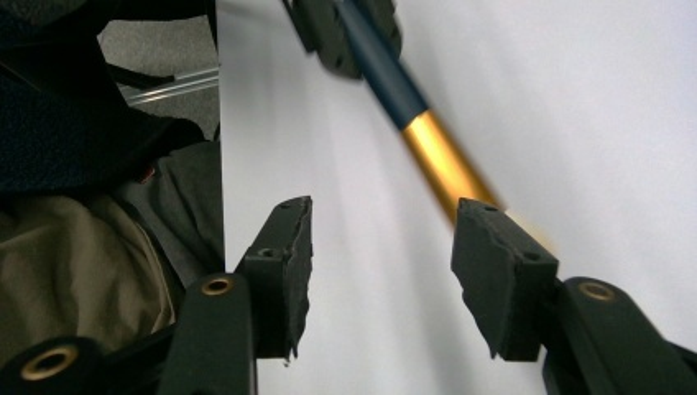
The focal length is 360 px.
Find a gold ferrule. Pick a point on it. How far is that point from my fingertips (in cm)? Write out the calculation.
Where the fingertips would meet: pixel (376, 218), depth ≈ 11.2 cm
Gold ferrule: pixel (454, 176), depth ≈ 12.1 cm
Forward = object depth - fingertip depth = 12.1 - 11.2 = 0.9 cm
Right of the fingertips ≈ 2.7 cm
Down from the fingertips ≈ -1.3 cm
Straight-line distance = √(forward² + right² + down²) = √(0.9² + 2.7² + (-1.3)²) = 3.1 cm
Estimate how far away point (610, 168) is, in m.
0.215
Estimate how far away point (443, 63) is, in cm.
26.7
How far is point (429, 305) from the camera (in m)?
0.198
